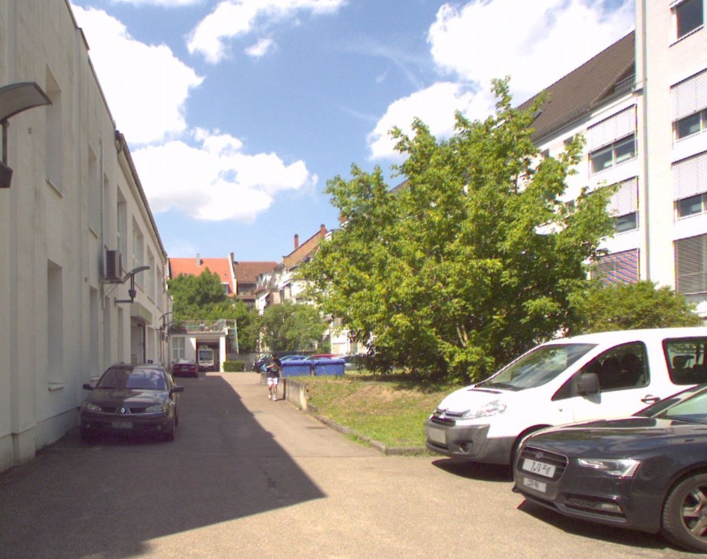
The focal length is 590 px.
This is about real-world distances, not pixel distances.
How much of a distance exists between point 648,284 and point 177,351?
1697 inches

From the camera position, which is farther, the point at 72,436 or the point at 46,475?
the point at 72,436

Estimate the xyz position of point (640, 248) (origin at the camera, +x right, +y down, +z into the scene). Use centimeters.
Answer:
(1148, -106, 2965)

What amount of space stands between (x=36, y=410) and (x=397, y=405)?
934cm

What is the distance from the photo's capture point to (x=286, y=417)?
15.9 meters

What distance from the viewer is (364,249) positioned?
19.1m

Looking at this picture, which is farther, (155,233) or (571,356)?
(155,233)

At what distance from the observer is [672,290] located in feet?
79.2

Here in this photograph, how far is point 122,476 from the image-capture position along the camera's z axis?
6972 millimetres

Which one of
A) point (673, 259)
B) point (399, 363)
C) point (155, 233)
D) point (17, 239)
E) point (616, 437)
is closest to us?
point (616, 437)

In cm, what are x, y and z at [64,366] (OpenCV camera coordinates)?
(-555, 160, 1037)

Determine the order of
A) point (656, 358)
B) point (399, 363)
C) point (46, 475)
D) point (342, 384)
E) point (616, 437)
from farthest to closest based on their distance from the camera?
point (399, 363) → point (342, 384) → point (656, 358) → point (46, 475) → point (616, 437)

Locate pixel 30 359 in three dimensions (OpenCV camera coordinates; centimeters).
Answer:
(-479, 113, 789)

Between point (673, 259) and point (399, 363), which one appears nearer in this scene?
point (399, 363)

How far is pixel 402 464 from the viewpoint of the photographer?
9.00m

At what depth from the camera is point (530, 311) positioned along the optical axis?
15.5 metres

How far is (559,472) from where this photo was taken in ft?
18.9

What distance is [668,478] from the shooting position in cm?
533

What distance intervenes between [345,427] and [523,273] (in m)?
6.14

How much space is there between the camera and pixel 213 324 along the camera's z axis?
7000 cm

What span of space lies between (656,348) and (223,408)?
1265 centimetres

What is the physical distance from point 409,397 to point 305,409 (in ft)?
10.1

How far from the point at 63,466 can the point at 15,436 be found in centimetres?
80
